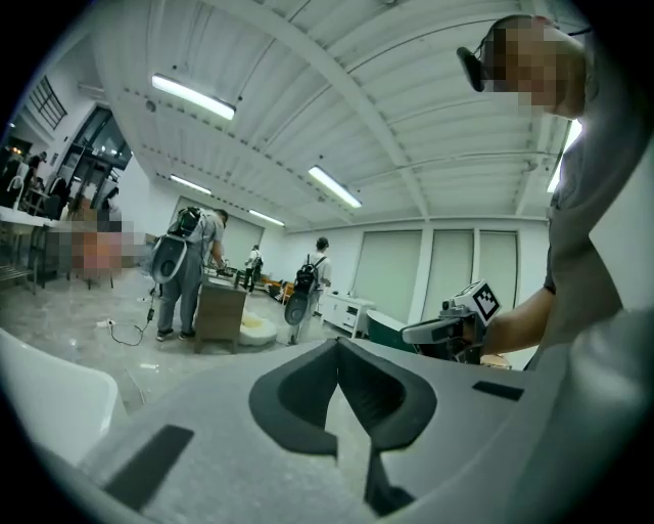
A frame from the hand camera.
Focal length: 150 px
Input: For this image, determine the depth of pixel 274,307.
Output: Looks like 12.7 feet.
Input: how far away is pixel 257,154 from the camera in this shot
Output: It's 7.1 feet away.
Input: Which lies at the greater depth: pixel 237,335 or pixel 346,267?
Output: Pixel 346,267 is the more distant one.
